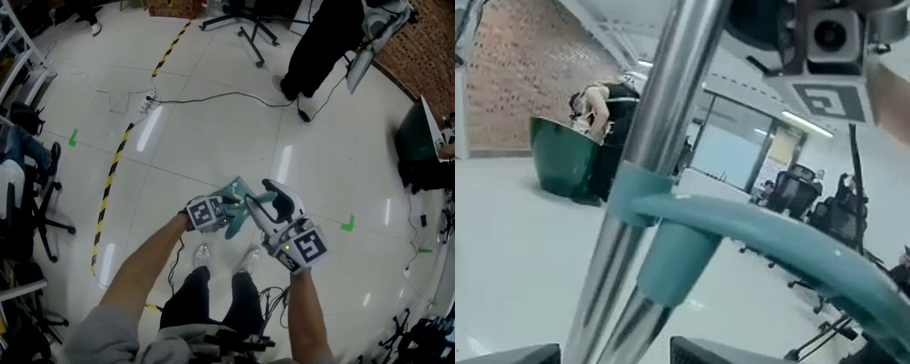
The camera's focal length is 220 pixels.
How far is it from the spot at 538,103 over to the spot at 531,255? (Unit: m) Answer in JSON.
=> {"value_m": 3.05}
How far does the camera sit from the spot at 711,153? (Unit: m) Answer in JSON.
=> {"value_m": 6.45}
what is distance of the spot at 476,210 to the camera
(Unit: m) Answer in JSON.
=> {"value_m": 1.07}
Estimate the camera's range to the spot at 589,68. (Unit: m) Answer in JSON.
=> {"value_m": 4.19}
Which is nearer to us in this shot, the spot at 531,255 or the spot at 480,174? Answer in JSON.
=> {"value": "spot at 531,255"}
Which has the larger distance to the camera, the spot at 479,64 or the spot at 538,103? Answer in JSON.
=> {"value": "spot at 538,103"}
